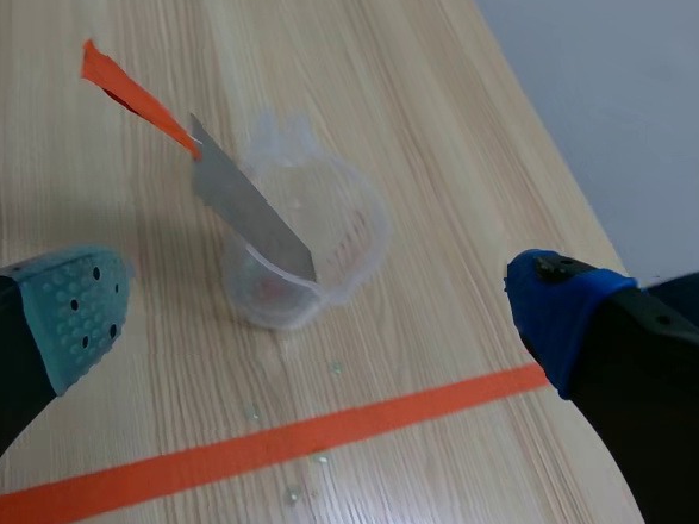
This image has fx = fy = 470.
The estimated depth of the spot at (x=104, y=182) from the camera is 315 mm.
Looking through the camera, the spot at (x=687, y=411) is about 66 mm away.
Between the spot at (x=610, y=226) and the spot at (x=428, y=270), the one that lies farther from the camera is the spot at (x=610, y=226).
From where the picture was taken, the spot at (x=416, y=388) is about 335 mm away.
